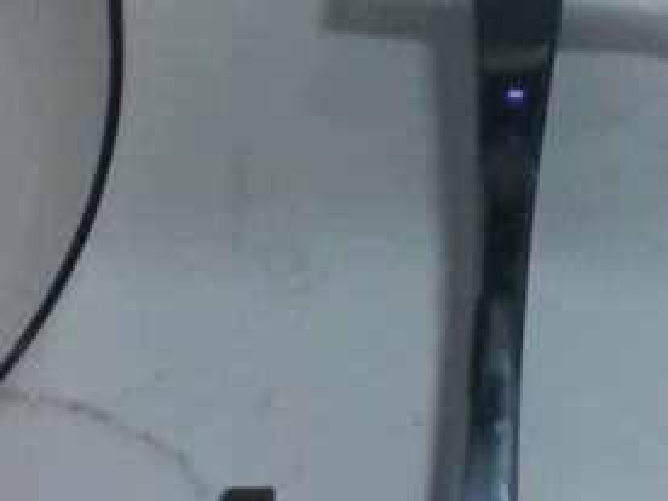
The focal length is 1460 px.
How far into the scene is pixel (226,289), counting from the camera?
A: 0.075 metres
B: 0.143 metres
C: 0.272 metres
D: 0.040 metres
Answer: C
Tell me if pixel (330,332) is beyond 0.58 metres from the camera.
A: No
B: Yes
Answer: A
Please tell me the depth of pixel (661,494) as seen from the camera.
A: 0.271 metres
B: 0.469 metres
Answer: A
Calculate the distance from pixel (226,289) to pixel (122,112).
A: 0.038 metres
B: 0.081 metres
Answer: A
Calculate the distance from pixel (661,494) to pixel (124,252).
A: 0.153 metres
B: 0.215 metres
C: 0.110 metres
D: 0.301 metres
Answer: C
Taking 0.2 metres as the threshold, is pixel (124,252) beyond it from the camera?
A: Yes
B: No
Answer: A
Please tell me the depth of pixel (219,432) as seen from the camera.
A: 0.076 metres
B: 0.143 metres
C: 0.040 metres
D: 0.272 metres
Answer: D
